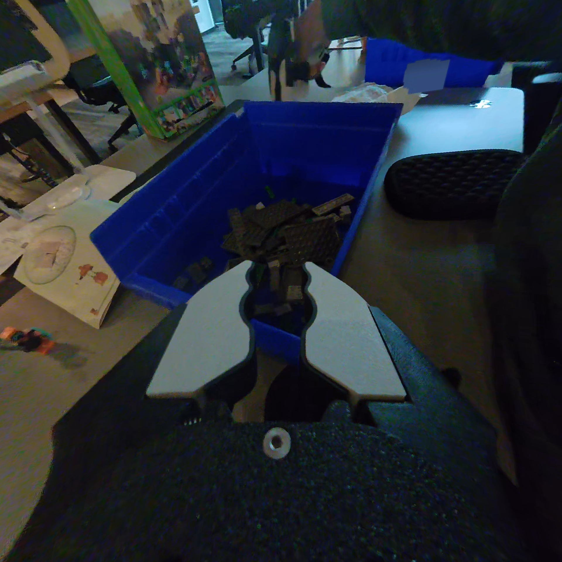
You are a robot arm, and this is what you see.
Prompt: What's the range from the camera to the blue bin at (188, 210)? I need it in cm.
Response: approximately 28.9 cm

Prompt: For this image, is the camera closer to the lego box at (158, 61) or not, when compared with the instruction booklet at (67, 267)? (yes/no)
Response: no

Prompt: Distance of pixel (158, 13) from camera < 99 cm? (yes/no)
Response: yes

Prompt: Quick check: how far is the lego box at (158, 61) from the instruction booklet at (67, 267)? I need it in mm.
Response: approximately 456 mm

